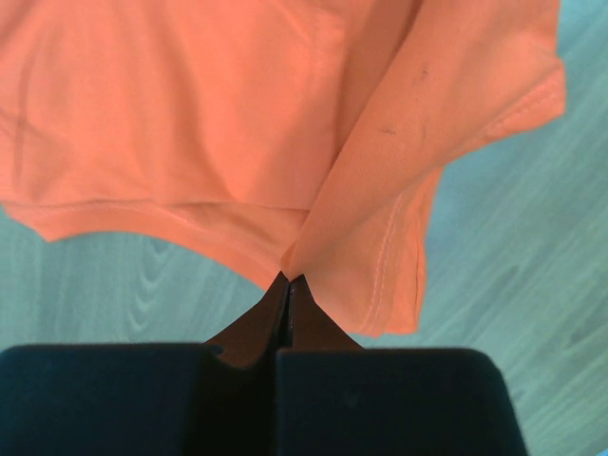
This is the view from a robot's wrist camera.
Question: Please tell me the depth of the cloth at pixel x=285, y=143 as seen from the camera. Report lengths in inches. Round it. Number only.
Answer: 8

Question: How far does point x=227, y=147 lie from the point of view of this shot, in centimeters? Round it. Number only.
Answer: 21

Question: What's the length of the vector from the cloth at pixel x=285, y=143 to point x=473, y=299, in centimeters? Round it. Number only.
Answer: 16

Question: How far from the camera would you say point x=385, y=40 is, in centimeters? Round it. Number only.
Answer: 18

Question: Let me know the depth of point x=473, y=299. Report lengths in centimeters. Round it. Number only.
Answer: 25

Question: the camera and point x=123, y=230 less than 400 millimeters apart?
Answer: Yes

